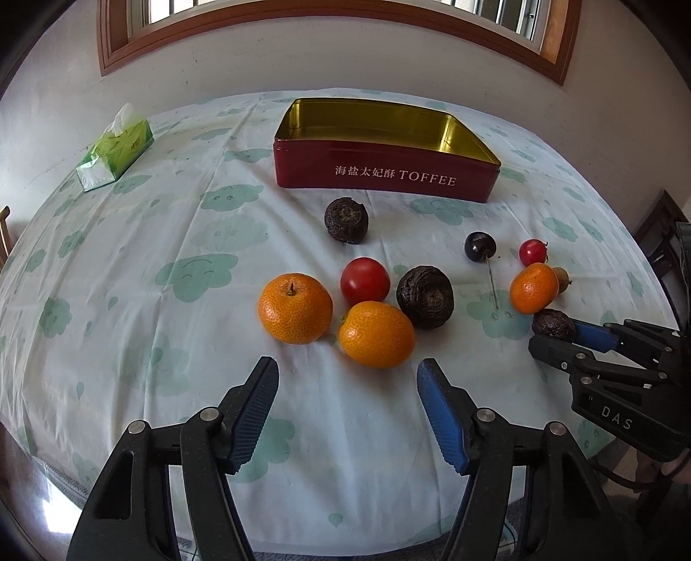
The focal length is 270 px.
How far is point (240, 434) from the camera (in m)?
0.067
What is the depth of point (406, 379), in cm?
14.5
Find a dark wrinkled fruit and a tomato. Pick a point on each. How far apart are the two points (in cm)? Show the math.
Dark wrinkled fruit: at (425, 295), depth ≈ 15.4 cm
Tomato: at (366, 280), depth ≈ 15.6 cm
Difference across the image ≈ 3.7 cm
Depth difference = 15.6 - 15.4 = 0.2 cm
Total distance = √(difference across the image² + depth difference²) = √(3.7² + 0.2²) = 3.7 cm
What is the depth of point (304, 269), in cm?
18.6
